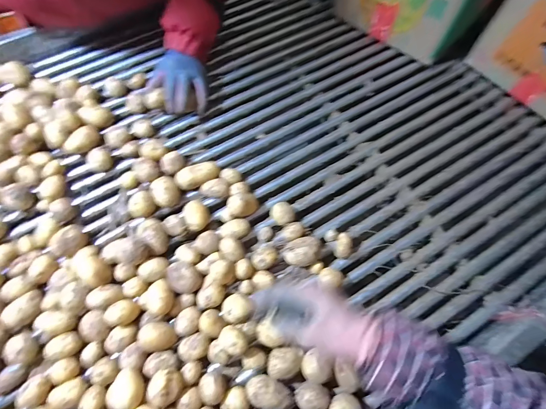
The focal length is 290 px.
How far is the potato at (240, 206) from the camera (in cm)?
50.8
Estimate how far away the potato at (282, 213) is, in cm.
51.2
